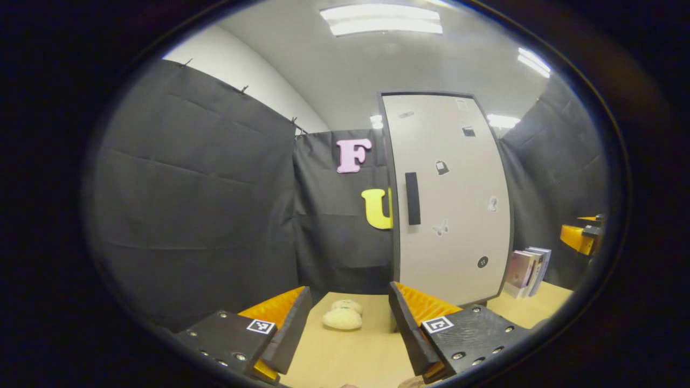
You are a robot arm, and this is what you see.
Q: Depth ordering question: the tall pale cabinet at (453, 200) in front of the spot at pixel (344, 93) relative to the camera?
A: yes
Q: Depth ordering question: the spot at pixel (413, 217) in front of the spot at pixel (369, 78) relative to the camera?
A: yes
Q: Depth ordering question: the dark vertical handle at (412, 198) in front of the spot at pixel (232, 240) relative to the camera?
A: yes
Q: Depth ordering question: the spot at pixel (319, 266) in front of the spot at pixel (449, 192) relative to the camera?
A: no
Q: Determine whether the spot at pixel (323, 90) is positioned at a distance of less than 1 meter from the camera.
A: no
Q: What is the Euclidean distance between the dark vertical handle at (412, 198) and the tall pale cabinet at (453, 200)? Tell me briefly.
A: Somewhere around 0.134 meters.
